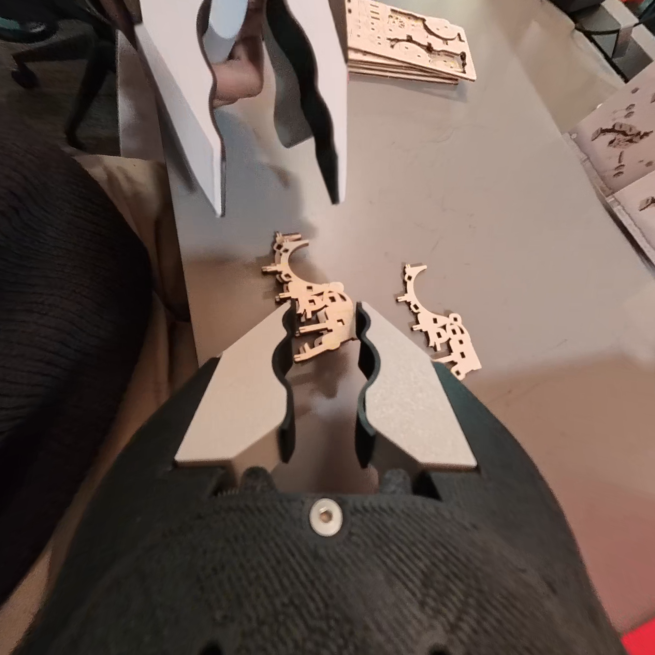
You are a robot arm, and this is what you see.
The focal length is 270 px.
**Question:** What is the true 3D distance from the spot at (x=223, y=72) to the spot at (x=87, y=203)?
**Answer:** 118 millimetres.

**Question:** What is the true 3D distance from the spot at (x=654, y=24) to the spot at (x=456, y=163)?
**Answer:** 3289 millimetres.

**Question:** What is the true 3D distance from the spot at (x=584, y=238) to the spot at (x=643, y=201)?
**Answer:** 64 millimetres.

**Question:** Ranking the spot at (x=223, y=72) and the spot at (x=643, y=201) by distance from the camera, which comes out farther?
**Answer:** The spot at (x=643, y=201).

